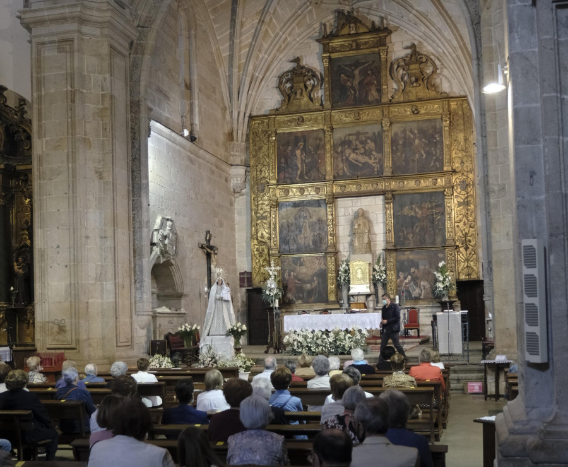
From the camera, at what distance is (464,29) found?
2269cm

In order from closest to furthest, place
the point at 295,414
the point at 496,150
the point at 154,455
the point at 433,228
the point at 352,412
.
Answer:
the point at 154,455 < the point at 352,412 < the point at 295,414 < the point at 496,150 < the point at 433,228

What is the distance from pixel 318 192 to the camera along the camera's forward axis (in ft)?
82.2

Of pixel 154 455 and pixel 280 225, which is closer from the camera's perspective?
pixel 154 455

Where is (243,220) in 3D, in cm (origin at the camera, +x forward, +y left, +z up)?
(2622, 141, 45)

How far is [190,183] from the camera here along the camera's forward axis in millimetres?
22328

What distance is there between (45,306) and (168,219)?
527cm

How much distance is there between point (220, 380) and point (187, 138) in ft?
50.7

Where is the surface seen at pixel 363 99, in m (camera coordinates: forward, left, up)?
(25.03, -2.65, 4.45)

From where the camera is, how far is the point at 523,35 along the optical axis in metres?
5.98

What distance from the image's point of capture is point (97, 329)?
15602 mm

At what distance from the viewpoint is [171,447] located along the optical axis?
5.40m

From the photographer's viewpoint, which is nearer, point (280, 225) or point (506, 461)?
point (506, 461)

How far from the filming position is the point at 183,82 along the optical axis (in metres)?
22.5

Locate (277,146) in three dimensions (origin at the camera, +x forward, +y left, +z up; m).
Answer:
(25.64, 0.23, 2.97)

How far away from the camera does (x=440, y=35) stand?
23859 mm

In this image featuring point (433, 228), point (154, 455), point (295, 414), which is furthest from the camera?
point (433, 228)

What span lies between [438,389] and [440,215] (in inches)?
618

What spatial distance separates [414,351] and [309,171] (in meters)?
9.10

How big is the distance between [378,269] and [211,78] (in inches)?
323

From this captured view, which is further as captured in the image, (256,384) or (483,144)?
(483,144)

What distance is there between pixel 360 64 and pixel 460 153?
449 cm

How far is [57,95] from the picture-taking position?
51.8 ft
